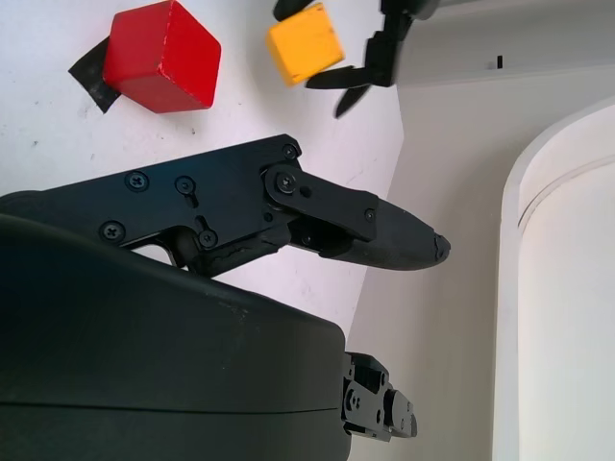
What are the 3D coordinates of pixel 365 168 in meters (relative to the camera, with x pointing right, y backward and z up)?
(0.100, -0.759, 0.127)

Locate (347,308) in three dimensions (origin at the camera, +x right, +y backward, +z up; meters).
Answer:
(0.060, -0.710, -0.145)

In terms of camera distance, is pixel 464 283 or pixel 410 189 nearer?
pixel 464 283

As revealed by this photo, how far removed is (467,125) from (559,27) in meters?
0.564

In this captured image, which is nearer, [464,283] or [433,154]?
[464,283]

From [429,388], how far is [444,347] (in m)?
0.078

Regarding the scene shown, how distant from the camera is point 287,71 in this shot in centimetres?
33.3

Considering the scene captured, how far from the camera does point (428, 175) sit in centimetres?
94.3

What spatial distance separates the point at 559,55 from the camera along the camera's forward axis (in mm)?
1115

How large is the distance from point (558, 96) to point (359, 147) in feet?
2.111

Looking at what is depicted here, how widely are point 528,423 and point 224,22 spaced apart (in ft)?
2.193

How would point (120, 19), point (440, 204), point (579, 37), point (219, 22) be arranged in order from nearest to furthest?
point (120, 19) < point (219, 22) < point (440, 204) < point (579, 37)

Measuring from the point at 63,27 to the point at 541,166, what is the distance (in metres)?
0.830

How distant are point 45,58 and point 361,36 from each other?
0.580 meters

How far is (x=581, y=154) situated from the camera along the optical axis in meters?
0.803

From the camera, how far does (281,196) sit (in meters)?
0.088

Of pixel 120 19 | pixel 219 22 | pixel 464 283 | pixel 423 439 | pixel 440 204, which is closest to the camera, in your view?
pixel 120 19

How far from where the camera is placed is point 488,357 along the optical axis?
634mm

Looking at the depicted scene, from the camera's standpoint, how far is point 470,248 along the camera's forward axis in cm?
77.7

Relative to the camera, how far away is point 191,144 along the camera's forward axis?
0.311 metres

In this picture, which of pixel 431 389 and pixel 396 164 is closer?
pixel 431 389

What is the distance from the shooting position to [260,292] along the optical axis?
1.386 feet

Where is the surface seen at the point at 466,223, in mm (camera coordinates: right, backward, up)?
(327, -818, 18)
